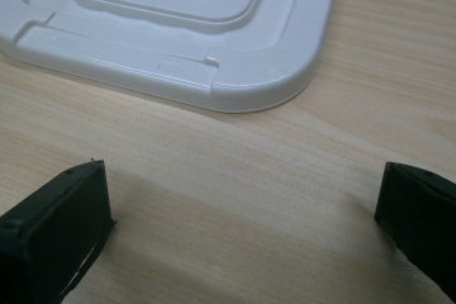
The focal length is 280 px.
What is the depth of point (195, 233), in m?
0.10
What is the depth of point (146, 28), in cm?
13.3
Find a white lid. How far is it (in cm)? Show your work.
Position in the image: (158, 44)
Edge pixels: (12, 56), (316, 56)
Size in pixels = 316 − 12 = 304 px
Actual size ≈ 13.9 cm
Distance from the camera = focal length × actual size ÷ size in pixels = 280 × 13.9 ÷ 304 = 12.8 cm
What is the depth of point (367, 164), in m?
0.11
